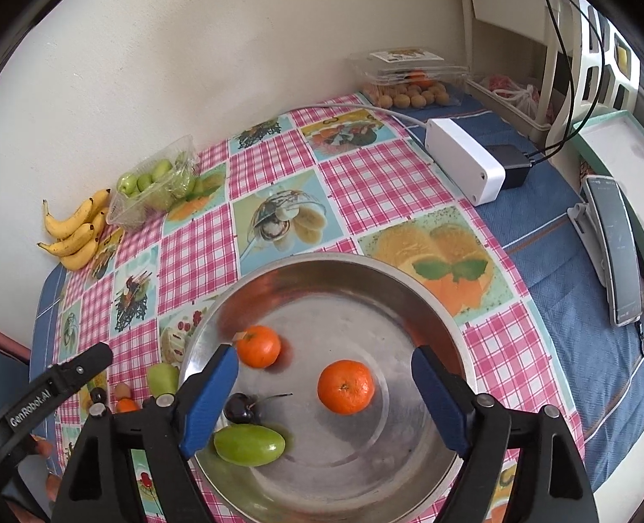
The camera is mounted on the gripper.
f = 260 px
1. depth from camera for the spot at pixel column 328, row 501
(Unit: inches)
Approx. 5.3 inches.
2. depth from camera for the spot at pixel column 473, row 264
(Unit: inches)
Approx. 8.1 inches.
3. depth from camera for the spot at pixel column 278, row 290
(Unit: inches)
Approx. 8.8 inches.
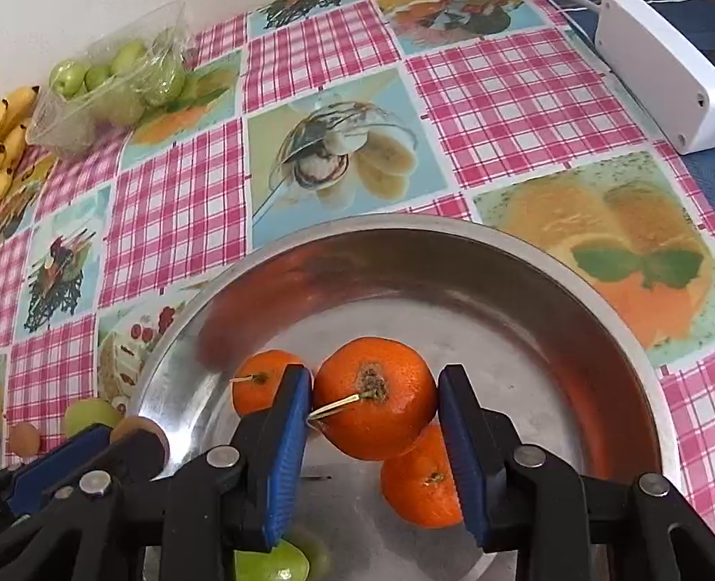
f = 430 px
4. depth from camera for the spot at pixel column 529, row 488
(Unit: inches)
Approx. 2.8 inches.
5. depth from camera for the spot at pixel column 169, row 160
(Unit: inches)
Approx. 11.6 inches.
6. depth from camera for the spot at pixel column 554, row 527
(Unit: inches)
Approx. 2.3 inches.
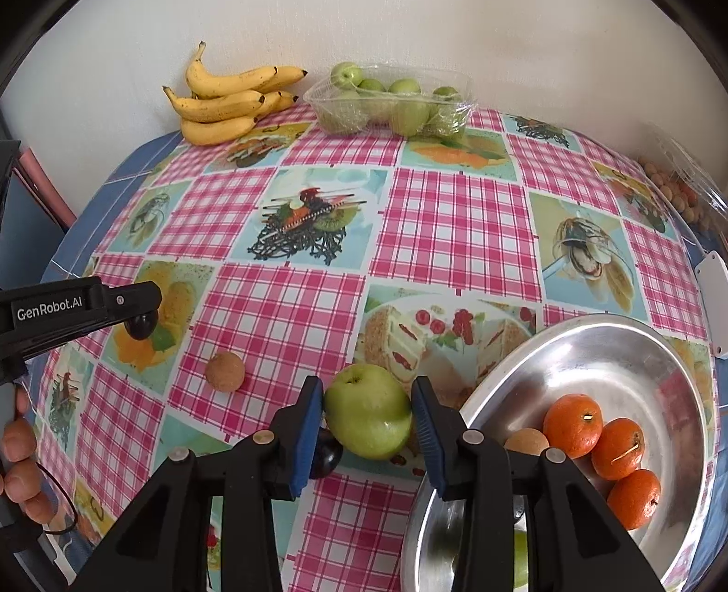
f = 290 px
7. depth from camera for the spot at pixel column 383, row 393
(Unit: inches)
Approx. 4.4 inches.
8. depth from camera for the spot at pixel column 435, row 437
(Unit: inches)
Approx. 3.0 inches.
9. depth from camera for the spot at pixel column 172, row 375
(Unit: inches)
Approx. 6.7 inches.
